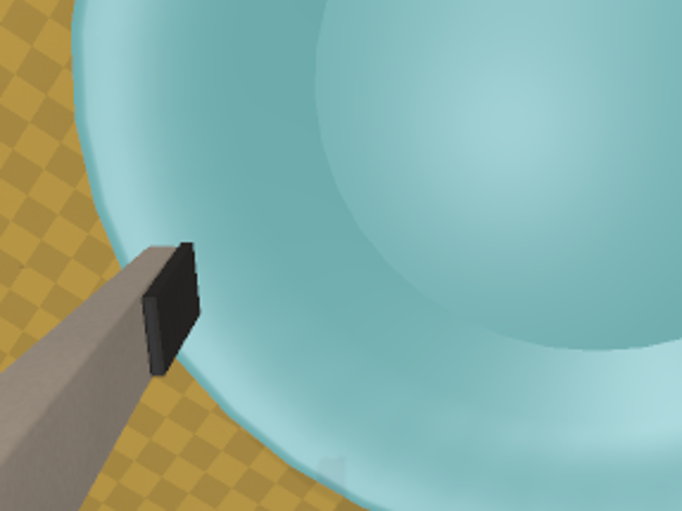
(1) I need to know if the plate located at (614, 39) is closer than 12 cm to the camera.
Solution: no
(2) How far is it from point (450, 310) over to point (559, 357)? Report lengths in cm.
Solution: approximately 3.1 cm
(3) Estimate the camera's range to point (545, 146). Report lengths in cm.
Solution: approximately 25.5 cm
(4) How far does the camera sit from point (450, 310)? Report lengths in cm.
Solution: approximately 27.7 cm
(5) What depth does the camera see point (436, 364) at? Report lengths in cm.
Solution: approximately 28.0 cm
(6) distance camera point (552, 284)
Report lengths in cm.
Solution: approximately 27.0 cm
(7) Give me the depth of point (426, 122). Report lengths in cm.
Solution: approximately 25.7 cm
